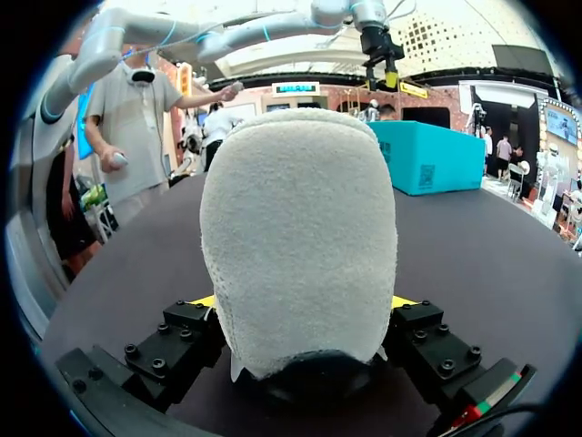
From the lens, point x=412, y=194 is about 13in away.
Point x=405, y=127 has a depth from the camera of 11in.
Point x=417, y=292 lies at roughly 5in from the camera.
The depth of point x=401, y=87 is 164in.
